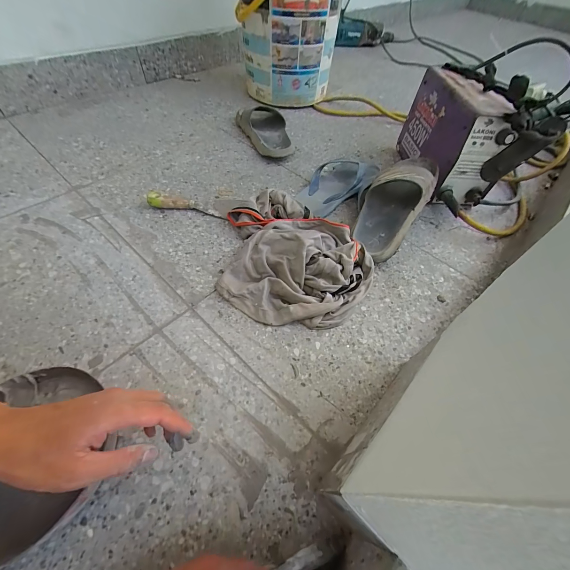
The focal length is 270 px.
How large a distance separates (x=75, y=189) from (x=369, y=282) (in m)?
0.62

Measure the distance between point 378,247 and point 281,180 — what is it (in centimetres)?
29.5

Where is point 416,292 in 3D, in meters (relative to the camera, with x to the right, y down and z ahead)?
(0.232, 0.013, 0.481)

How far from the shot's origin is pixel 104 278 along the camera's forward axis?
17.74 inches

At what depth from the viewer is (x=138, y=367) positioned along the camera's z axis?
1.210 feet

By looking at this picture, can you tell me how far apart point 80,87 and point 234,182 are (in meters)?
0.63

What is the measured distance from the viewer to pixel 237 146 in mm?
722

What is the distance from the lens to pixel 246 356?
1.283 feet

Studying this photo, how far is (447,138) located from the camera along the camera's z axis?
0.56m

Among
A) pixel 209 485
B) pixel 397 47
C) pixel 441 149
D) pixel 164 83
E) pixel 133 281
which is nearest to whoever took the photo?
pixel 209 485

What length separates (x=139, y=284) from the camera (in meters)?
0.45

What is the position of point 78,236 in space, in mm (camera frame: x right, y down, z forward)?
(-377, -88, 500)

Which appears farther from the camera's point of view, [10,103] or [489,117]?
[10,103]

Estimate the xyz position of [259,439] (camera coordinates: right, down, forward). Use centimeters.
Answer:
(-3.0, 18.6, 33.1)

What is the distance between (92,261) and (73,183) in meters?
0.24

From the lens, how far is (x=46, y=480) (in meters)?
0.21

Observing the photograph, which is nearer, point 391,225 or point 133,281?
point 133,281

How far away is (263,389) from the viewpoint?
36.5 centimetres

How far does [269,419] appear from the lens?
0.34 meters

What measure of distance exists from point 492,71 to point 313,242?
1.774 feet

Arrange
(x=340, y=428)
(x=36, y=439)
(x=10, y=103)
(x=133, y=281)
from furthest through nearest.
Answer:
1. (x=10, y=103)
2. (x=133, y=281)
3. (x=340, y=428)
4. (x=36, y=439)

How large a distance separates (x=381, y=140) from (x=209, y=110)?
533mm

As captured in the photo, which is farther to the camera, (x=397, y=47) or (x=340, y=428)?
(x=397, y=47)
